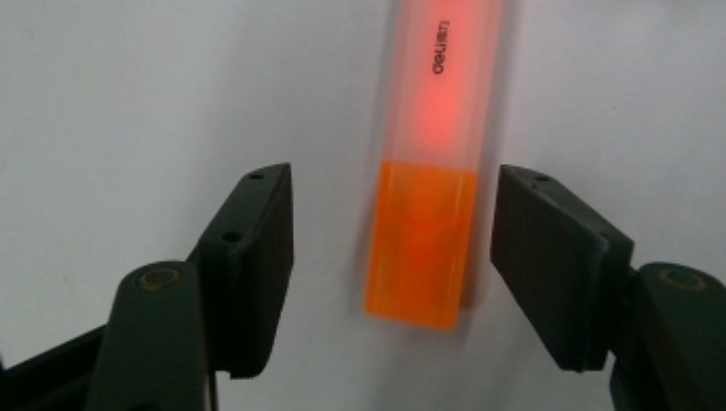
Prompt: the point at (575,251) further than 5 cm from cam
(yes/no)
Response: yes

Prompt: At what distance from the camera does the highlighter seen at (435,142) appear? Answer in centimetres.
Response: 11.1 cm

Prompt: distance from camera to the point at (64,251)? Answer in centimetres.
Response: 15.6 cm

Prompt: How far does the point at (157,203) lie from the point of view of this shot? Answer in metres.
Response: 0.146 m

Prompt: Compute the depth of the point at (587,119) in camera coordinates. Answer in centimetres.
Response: 11.4 cm

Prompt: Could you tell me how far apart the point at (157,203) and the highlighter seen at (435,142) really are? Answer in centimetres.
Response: 9.1 cm

